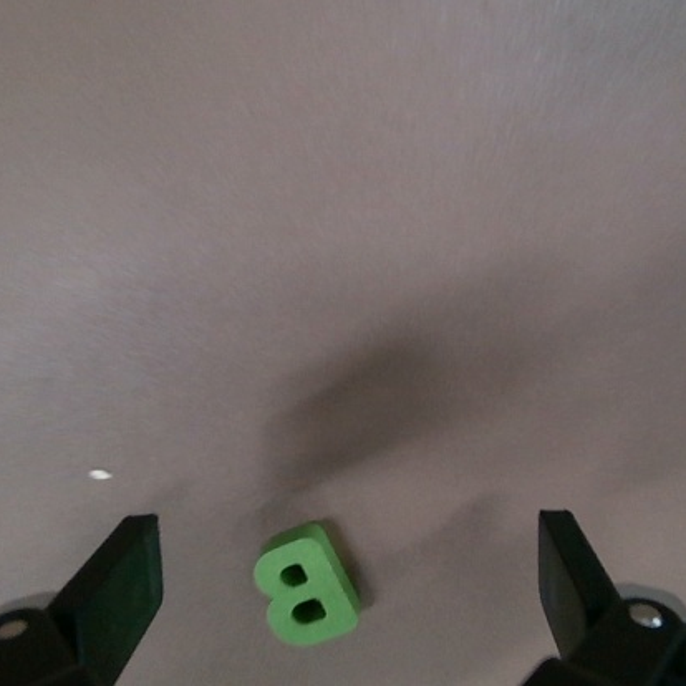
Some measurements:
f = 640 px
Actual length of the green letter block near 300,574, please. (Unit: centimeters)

3.4 cm

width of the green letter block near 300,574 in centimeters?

2.2 cm

